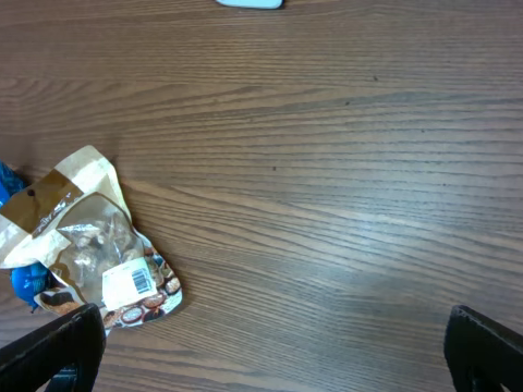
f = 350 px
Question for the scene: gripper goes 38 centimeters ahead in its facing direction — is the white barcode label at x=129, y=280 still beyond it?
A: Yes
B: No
B: No
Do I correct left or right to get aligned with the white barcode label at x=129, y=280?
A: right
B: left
B: left
